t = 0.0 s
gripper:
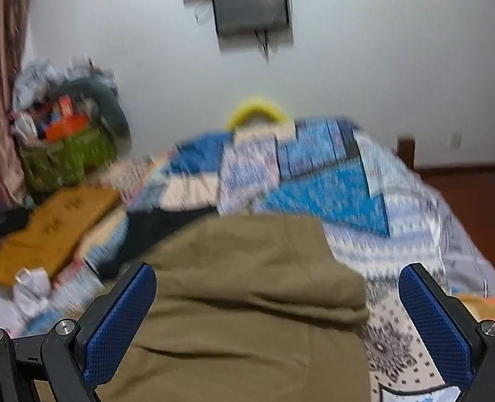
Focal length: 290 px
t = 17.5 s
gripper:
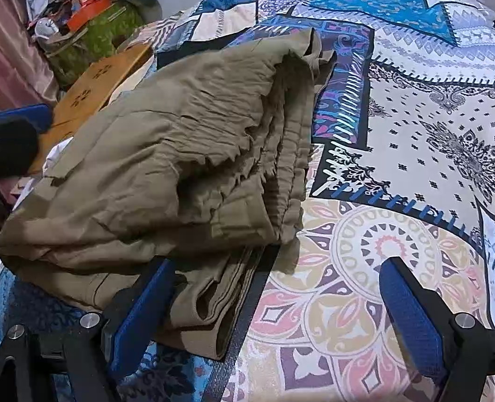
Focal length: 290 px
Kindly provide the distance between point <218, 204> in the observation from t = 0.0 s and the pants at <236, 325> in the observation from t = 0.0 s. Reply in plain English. distance from point <218, 204> in the observation from t = 0.0 s to the pants at <236, 325> in the observation from t = 0.0 s is roughly 503 millimetres
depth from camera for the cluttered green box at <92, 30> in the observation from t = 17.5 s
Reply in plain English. The distance from the camera to the cluttered green box at <92, 30> in the observation from t = 17.5 s is 1227 millimetres.
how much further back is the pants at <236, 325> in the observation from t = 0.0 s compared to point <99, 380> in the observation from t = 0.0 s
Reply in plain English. Along the depth axis, the pants at <236, 325> in the observation from t = 0.0 s lies beyond point <99, 380> in the observation from t = 0.0 s by 215 millimetres.
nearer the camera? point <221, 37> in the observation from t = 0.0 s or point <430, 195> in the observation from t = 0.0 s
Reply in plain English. Between point <430, 195> in the observation from t = 0.0 s and point <221, 37> in the observation from t = 0.0 s, the nearer to the camera turns out to be point <430, 195> in the observation from t = 0.0 s.
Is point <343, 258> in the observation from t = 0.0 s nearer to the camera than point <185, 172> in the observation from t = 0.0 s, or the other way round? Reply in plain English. Of point <185, 172> in the observation from t = 0.0 s and point <343, 258> in the observation from t = 0.0 s, the shallower in depth is point <343, 258> in the observation from t = 0.0 s.
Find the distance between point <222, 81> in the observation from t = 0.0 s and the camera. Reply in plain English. Point <222, 81> in the observation from t = 0.0 s is at a depth of 1583 millimetres.
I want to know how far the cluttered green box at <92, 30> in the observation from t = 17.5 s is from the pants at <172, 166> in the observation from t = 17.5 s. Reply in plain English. distance from the cluttered green box at <92, 30> in the observation from t = 17.5 s to the pants at <172, 166> in the observation from t = 17.5 s is roughly 1655 millimetres
